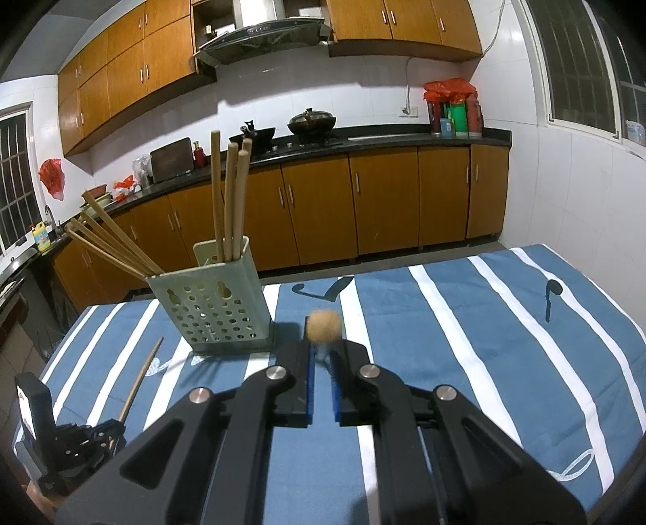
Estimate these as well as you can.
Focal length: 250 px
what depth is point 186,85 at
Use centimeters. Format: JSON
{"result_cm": 123.7}
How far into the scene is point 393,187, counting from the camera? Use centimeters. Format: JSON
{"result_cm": 136.0}
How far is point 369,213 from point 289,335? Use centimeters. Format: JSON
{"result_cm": 122.6}
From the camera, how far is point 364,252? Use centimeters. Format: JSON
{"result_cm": 157.8}
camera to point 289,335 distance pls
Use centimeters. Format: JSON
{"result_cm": 33.1}
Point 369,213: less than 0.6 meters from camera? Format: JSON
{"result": false}
